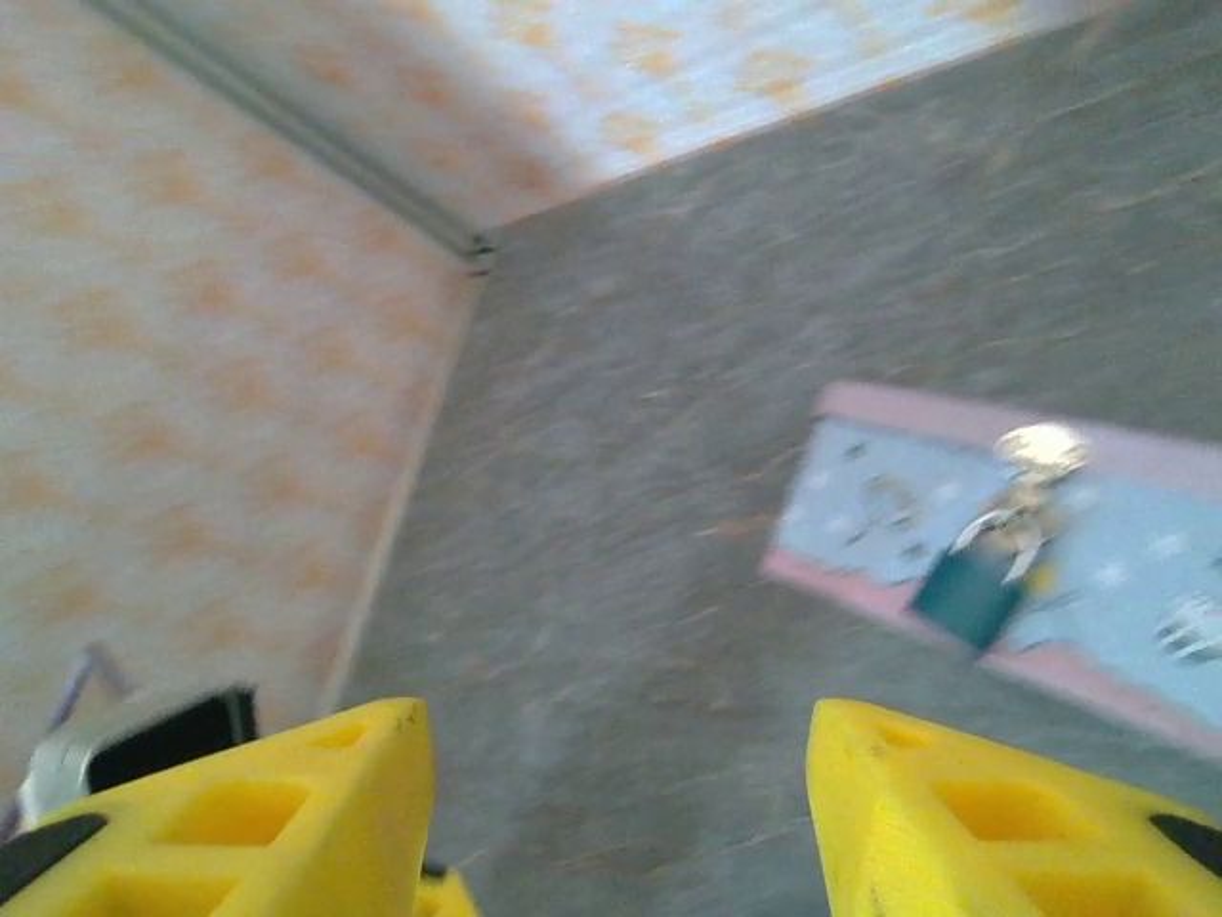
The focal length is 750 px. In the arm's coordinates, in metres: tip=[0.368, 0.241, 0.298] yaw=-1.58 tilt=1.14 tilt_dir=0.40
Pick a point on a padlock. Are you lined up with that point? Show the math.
Padlock: at (969, 597)
Going straight down, the gripper lands at: (1109, 833)
Error right in the image ≈ 0.005 m (measured parallel to the ground, though from here the point appears left of the landing spot)
Error up in the image ≈ 0.056 m
Image right, in the arm's axes = (cos(yaw), sin(yaw)) = (cos(-1.58), sin(-1.58)) = (-0.009, -1.000)
Image up, in the arm's axes = (-sin(yaw), cos(yaw)) = (1.000, -0.009)
Move = error right × image right + error up × image up = 0.005 × (-0.009, -1.000) + 0.056 × (1.000, -0.009) = (0.056, -0.006) m
Goal = tip + move = (0.368, 0.241) + (0.056, -0.006) = (0.424, 0.235) m
Length of the move = √(0.056² + (-0.006)²) = 0.056 m
Lined up (within 0.02 m)? 0.056 ≥ 0.02, so no
